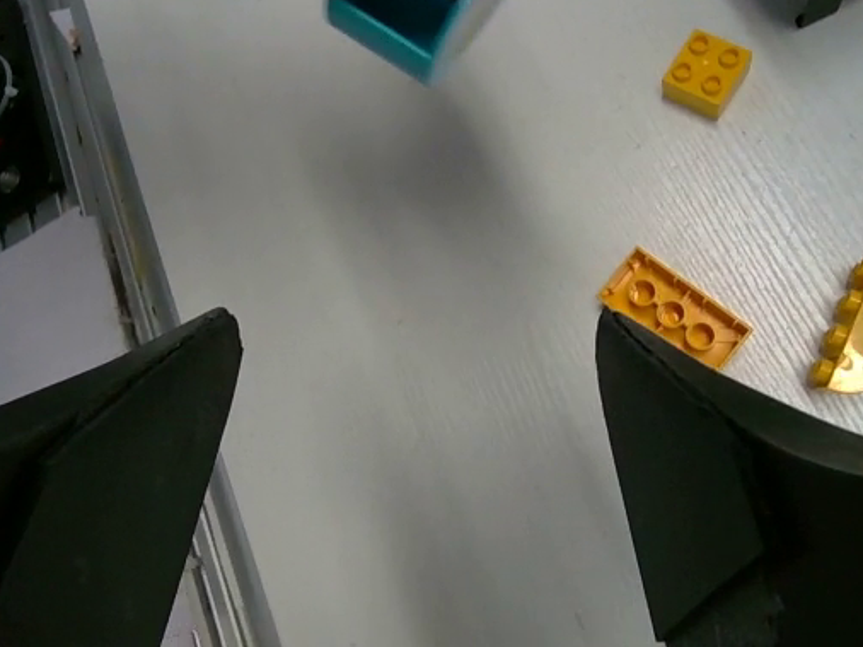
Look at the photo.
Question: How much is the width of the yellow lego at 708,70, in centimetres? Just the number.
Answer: 3.2

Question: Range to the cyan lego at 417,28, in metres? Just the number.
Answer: 0.164

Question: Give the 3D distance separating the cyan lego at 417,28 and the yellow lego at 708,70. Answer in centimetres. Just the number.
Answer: 21.7

